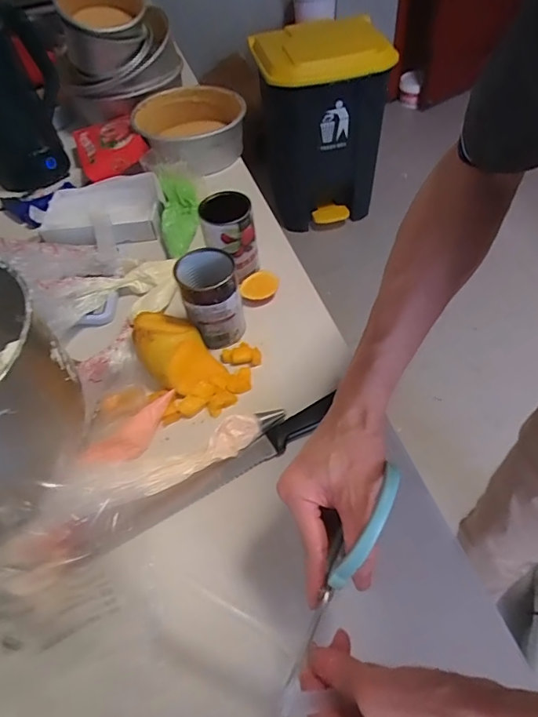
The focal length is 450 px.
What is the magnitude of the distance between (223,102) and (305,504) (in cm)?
95.9

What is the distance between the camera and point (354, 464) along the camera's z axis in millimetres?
333

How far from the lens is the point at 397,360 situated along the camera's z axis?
0.36 meters

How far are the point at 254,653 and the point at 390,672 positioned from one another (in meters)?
0.16

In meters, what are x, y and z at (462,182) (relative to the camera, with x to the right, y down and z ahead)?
(0.156, -0.142, 0.368)

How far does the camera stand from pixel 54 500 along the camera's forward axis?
1.301 feet

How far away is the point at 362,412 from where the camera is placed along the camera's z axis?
13.70 inches

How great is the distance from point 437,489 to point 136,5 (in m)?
1.64

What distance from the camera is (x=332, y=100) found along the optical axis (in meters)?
1.62

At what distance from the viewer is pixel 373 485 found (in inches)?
13.15

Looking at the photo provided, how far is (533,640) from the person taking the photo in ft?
3.24

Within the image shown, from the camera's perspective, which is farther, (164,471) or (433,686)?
(164,471)

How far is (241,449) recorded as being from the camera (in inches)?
19.82

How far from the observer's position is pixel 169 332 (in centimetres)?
55.6

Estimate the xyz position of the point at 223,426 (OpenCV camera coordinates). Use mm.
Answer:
(-50, 74, 499)

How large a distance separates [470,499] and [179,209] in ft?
4.84

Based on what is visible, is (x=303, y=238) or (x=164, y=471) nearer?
(x=164, y=471)

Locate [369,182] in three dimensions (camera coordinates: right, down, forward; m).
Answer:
(0.447, -0.782, 2.019)

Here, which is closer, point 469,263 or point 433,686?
point 433,686

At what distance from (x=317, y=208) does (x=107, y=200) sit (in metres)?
1.38

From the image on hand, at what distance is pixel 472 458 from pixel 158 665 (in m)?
1.55

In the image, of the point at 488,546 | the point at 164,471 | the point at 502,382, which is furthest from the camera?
the point at 502,382

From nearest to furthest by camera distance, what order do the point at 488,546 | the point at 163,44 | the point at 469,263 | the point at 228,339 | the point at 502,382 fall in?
the point at 469,263 → the point at 228,339 → the point at 488,546 → the point at 163,44 → the point at 502,382
